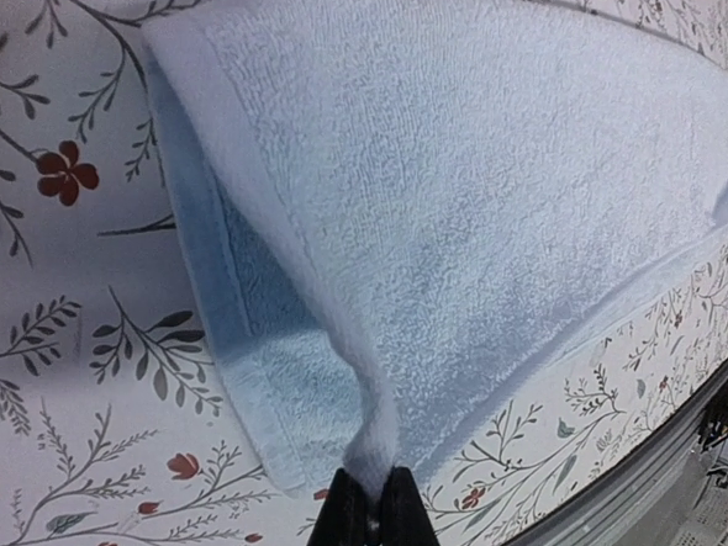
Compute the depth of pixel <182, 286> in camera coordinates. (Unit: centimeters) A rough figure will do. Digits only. 12
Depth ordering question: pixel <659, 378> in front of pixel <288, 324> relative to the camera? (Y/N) N
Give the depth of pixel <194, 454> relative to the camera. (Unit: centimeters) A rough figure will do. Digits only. 13
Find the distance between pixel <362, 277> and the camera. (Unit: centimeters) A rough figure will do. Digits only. 15
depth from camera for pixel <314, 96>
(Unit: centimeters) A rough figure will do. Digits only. 12
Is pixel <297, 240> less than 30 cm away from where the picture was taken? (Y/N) Y
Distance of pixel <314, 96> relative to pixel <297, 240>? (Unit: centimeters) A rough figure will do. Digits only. 5
